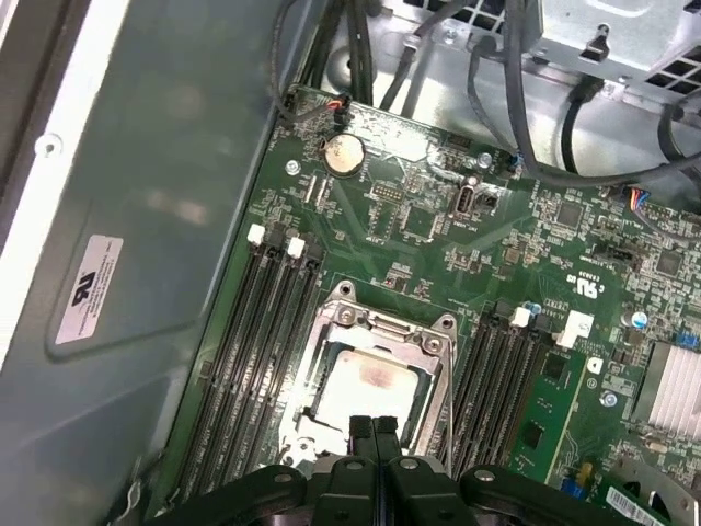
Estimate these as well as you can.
Q1. Please tell me the depth of the surface at (241, 205) as seen from the camera. (Unit: metres)
A1. The surface at (241, 205) sits about 0.222 m away.

Q2. The round coin battery at pixel (342, 153) or the surface at (242, 66), farther from camera?
A2. The round coin battery at pixel (342, 153) is more distant.

Q3. Not the pixel distance, the real one: how far is the surface at (569, 190) from the surface at (657, 136)? (Unit: metres)
A3. It's about 0.050 m.

Q4. How far is the cpu cover at pixel (383, 327) away from the round coin battery at pixel (342, 153)? (Unit: metres)
A4. About 0.091 m.

Q5. How far is the surface at (241, 205) from the surface at (242, 66)? (Unit: metres)
A5. Close to 0.073 m.

Q6. how far away is the surface at (479, 309) from the camera in this shot
(Unit: metres)
A6. It's about 0.226 m away.

Q7. Could you check if the cpu cover at pixel (383, 327) is closer to the camera than 0.1 m?
A7. No.

Q8. how far apart the surface at (379, 86) and the surface at (72, 247)
(Unit: metres)
A8. My estimate is 0.192 m.

